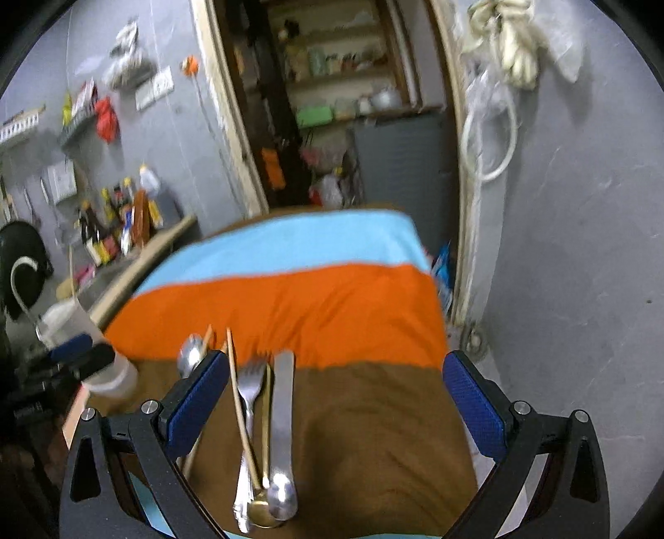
sensor-to-point (213, 344) distance (millimeters) = 268
camera depth of point (269, 113) (millimeters) = 1252
point (428, 344) distance from viewpoint (millimeters) = 234
measured distance point (250, 303) to point (213, 344) (millimeters) = 72
nearest to cam (point (496, 297)|point (167, 382)) = point (167, 382)
camera-to-point (382, 111) distance (millimeters) = 1102
distance camera to point (250, 303) (millimeters) = 313
estimated 3D distance, point (269, 113) to point (382, 111) (millimeters) = 658
